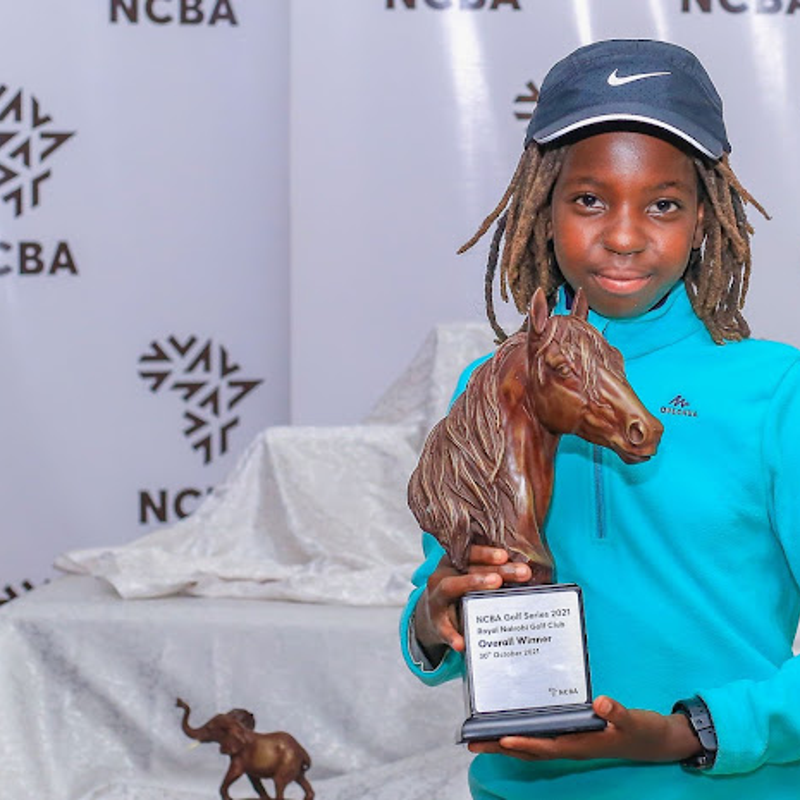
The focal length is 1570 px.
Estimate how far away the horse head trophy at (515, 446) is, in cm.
114.0
